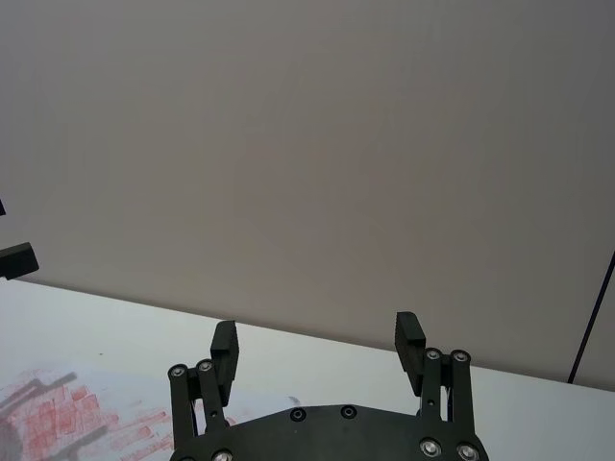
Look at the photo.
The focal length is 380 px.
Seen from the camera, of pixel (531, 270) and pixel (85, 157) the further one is pixel (85, 157).
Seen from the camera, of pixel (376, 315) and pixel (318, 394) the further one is pixel (376, 315).
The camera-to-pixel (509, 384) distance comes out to 0.388 metres.
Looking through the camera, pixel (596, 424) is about 0.351 metres away.
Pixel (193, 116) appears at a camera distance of 0.389 metres.
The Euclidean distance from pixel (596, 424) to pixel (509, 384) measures 0.074 metres.
